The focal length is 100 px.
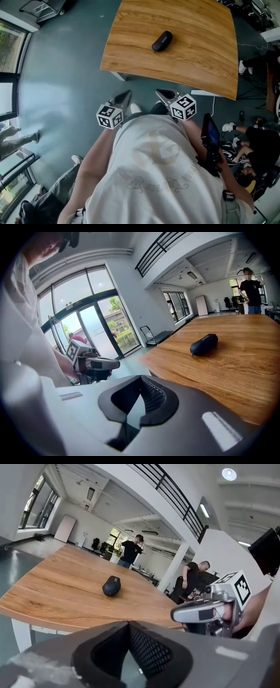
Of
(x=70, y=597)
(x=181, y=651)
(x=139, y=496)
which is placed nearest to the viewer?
(x=181, y=651)

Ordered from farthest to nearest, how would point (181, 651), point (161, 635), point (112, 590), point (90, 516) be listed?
point (90, 516) > point (112, 590) > point (161, 635) > point (181, 651)

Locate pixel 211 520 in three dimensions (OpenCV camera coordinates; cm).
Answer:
(331.4, -241.5, 379.4)

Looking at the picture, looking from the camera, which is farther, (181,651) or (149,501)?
(149,501)

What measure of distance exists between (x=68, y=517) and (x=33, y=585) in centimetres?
601.7

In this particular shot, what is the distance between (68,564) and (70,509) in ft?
19.470

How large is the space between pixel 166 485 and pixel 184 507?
1.000 metres

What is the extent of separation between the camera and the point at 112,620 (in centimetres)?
27.5

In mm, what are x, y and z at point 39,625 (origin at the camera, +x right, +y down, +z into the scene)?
(-209, 112, 138)

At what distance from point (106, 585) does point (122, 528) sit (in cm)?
582.5

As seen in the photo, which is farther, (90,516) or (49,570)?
(90,516)

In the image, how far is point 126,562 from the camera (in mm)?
2557

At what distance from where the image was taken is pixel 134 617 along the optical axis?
351 mm

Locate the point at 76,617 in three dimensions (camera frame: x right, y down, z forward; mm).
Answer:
(-154, 105, 209)

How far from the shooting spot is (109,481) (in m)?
1.920

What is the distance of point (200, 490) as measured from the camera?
9.174 feet

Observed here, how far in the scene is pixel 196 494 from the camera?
9.308 feet

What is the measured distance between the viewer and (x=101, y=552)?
5380mm

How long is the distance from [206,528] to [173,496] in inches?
90.65

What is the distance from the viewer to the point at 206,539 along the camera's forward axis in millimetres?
3685

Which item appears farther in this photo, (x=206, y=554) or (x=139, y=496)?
(x=206, y=554)

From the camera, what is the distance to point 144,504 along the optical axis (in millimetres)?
2233

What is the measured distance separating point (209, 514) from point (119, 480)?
13.253ft
